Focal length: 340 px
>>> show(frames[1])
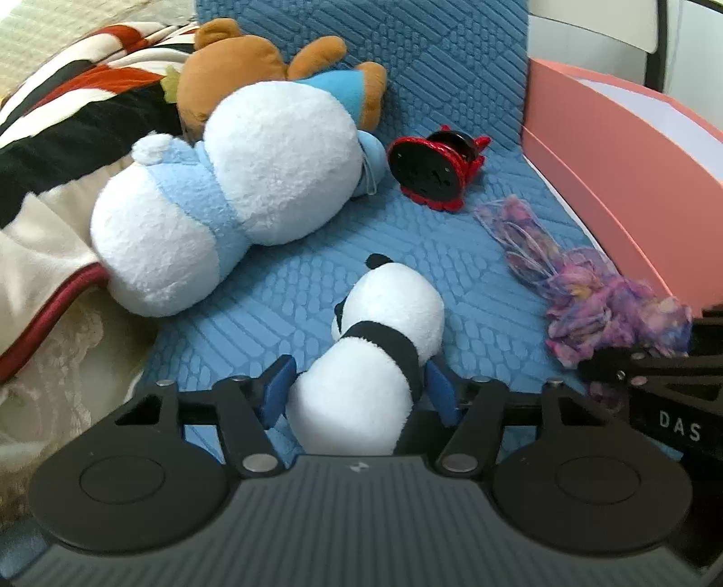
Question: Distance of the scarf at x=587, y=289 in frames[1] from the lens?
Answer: Approximately 14.8 centimeters

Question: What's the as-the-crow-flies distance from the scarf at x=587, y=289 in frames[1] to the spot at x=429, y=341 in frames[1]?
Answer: Approximately 8.8 centimeters

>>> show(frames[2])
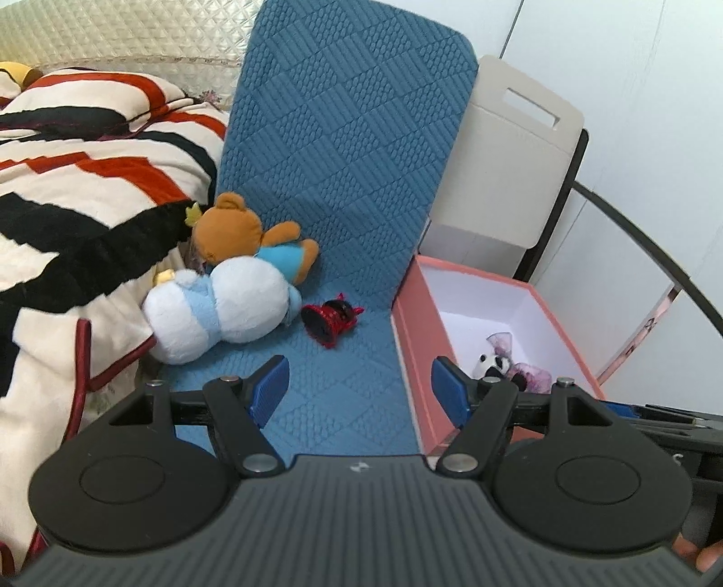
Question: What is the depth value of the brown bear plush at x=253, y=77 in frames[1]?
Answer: Approximately 23.2 centimeters

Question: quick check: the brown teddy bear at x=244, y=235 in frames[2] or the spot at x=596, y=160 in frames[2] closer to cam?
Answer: The brown teddy bear at x=244, y=235 in frames[2]

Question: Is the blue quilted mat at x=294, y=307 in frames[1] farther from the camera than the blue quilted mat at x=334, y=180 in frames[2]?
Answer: No

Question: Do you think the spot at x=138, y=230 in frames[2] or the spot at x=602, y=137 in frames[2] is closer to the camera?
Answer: The spot at x=138, y=230 in frames[2]

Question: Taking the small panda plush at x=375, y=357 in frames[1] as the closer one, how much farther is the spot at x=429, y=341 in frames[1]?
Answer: Approximately 2.4 centimeters

